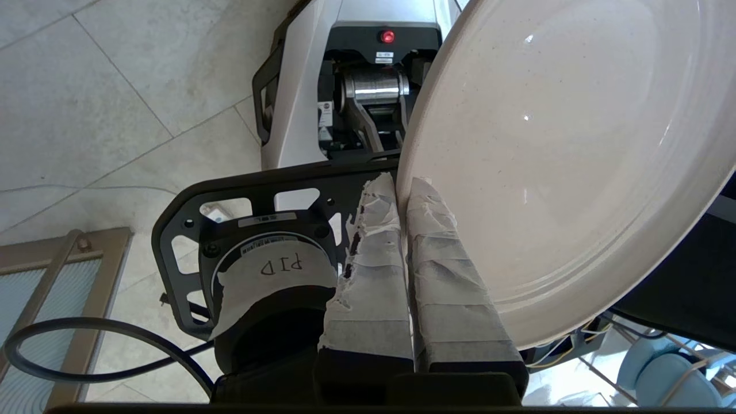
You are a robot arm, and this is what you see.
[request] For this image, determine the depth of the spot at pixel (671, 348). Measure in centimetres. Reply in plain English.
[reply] 186.2cm or so.
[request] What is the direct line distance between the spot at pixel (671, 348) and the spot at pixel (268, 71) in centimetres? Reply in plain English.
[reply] I get 227.0cm.
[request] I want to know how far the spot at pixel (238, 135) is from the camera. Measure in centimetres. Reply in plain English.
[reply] Around 104.5cm.
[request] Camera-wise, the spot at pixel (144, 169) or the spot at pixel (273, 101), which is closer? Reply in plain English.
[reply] Looks like the spot at pixel (273, 101).
